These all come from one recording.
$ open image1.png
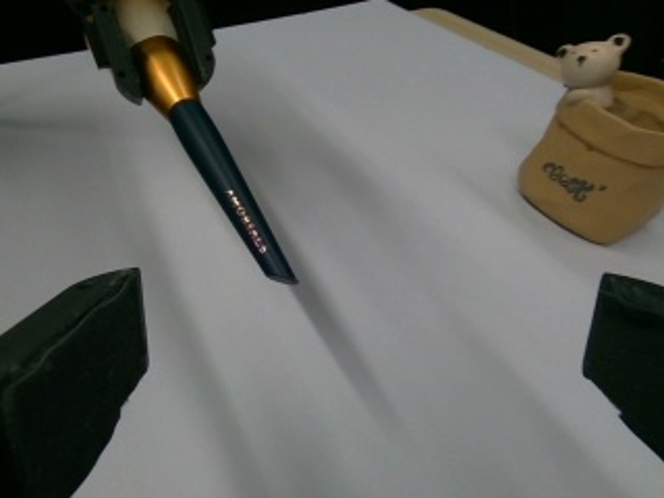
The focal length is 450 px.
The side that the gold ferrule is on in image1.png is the left.
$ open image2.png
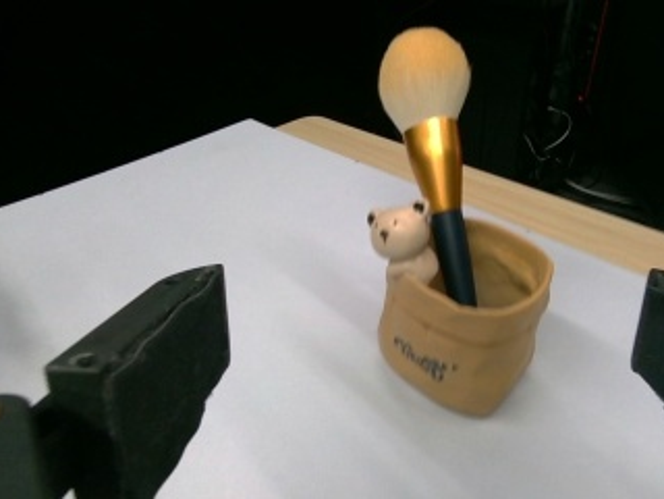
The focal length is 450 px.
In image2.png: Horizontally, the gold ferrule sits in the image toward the right.
